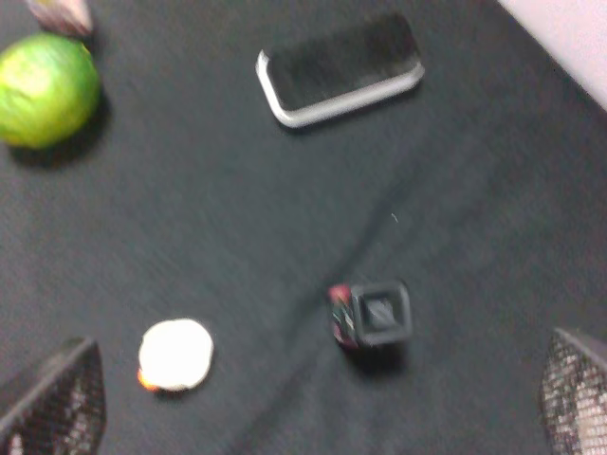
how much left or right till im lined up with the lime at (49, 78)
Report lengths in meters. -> The side-to-side move that centers the gripper on the lime at (49, 78) is 0.17 metres left.
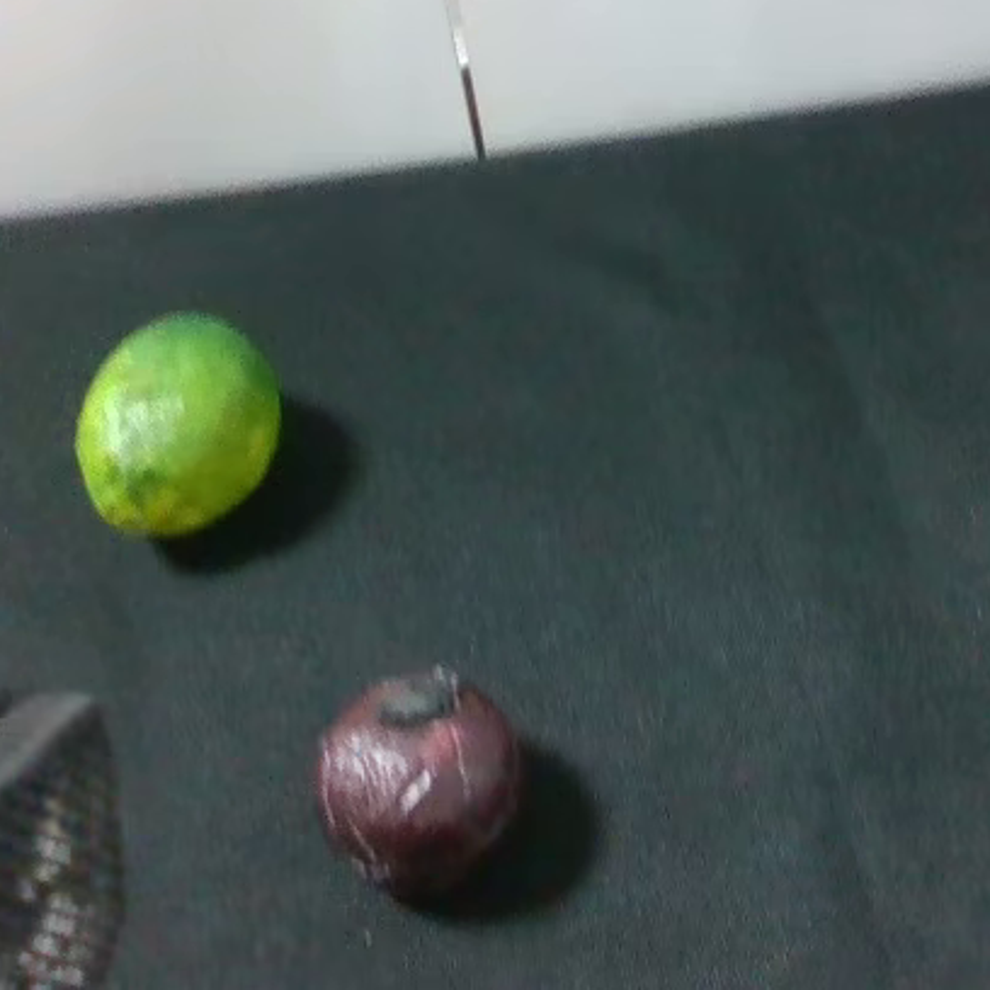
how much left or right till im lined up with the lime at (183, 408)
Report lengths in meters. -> The side-to-side move that centers the gripper on the lime at (183, 408) is 0.15 metres left.
